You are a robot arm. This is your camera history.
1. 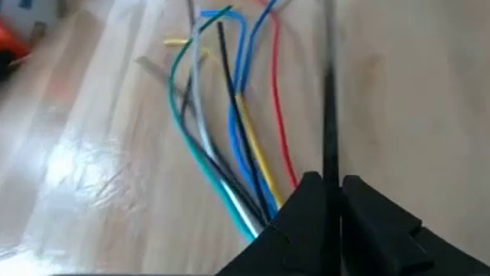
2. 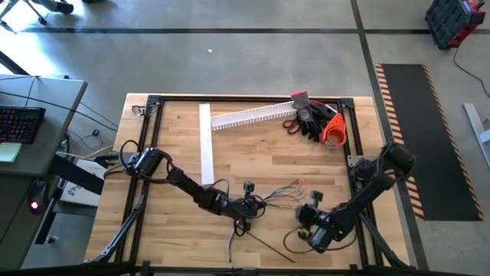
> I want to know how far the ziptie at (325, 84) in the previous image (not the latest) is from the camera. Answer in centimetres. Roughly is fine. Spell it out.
sixteen centimetres
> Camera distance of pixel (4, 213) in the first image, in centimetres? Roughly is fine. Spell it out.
twenty-four centimetres
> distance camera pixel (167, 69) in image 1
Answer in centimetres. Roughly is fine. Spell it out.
twenty-four centimetres
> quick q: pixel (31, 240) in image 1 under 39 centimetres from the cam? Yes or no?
yes
